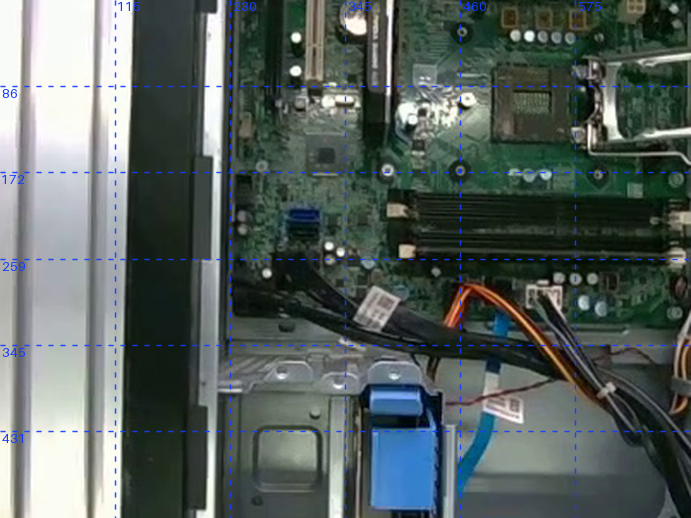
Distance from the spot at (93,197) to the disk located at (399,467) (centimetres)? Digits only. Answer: 25.1
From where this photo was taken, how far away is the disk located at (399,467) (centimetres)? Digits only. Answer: 21.6
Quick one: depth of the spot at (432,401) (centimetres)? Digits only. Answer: 22.7
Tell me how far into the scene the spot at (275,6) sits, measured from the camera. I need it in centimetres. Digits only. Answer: 36.7
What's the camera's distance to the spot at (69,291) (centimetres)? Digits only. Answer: 37.9
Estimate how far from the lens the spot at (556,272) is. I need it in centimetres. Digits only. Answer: 34.9
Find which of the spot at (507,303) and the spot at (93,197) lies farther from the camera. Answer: spot at (93,197)
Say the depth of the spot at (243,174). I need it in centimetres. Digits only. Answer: 35.5
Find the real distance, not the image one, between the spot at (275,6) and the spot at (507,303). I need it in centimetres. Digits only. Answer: 19.7
